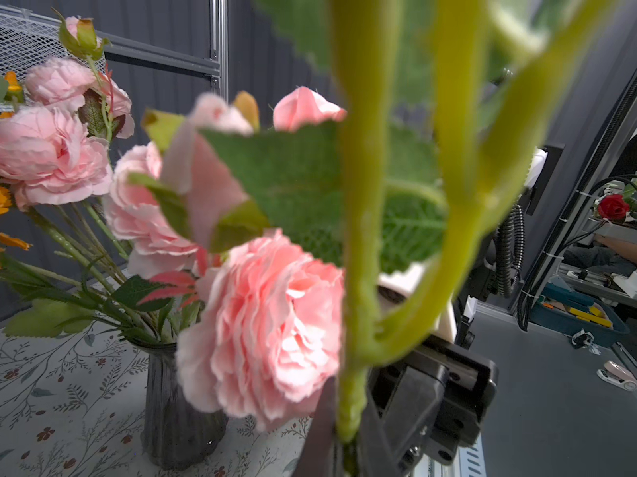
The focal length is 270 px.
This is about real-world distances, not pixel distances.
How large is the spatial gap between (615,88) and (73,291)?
3.088ft

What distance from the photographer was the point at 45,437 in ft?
1.29

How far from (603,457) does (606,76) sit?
69.8 cm

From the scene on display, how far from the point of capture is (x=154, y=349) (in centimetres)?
28.0

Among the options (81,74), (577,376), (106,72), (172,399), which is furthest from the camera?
(577,376)

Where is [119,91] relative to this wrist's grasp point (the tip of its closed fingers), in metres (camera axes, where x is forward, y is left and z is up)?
(0.186, 0.202, 0.185)

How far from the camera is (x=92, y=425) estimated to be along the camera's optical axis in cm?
41.0

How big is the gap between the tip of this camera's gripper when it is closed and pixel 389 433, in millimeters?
41

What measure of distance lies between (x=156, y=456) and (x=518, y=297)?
872mm

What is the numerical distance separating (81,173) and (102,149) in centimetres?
2.6

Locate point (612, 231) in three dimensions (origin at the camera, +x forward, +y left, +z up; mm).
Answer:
(584, -716, 15)

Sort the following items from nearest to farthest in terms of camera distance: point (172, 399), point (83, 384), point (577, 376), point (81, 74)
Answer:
point (81, 74) → point (172, 399) → point (83, 384) → point (577, 376)

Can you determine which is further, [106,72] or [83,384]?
[83,384]

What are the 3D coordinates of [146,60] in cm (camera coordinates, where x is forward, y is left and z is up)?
(63.9, 38.1, 37.6)

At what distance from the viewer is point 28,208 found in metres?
0.22

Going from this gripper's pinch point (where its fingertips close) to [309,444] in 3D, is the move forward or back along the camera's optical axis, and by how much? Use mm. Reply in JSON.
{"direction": "back", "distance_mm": 29}

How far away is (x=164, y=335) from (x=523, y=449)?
1.902ft

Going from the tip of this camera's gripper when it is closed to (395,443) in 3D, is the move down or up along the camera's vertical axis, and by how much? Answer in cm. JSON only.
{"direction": "down", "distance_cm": 3.1}

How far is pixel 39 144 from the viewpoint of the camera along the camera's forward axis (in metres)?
0.20

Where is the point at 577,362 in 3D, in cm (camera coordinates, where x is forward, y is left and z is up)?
(60.6, -64.8, -29.0)

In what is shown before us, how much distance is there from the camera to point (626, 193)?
581 mm

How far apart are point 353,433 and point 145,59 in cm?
79.8

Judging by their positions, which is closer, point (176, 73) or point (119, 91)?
point (119, 91)

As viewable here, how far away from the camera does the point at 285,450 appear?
0.40 metres

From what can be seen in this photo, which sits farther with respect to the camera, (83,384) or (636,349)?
(636,349)

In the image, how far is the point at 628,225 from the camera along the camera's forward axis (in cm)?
59.1

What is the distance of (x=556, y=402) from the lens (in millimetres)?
505
